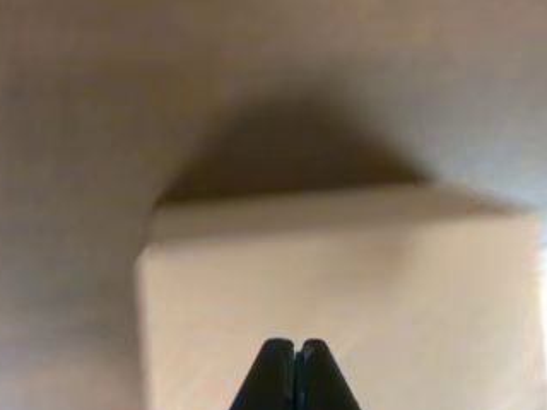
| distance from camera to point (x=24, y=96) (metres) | 0.313 |
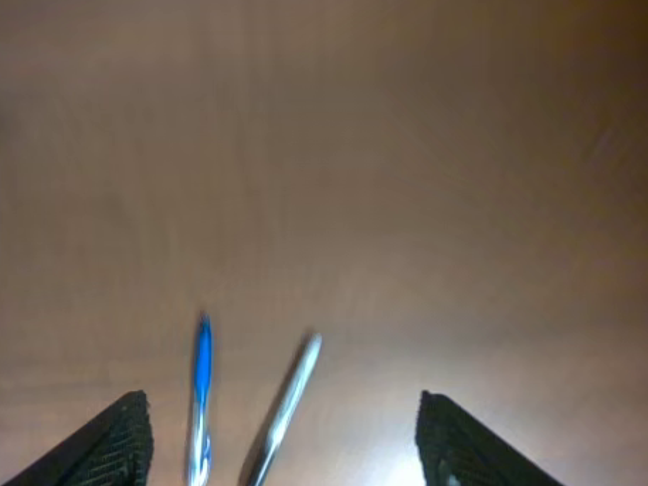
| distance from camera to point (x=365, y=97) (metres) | 0.402 |
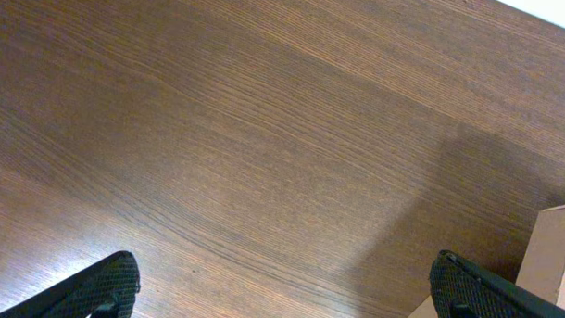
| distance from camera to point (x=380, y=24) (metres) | 0.361 |
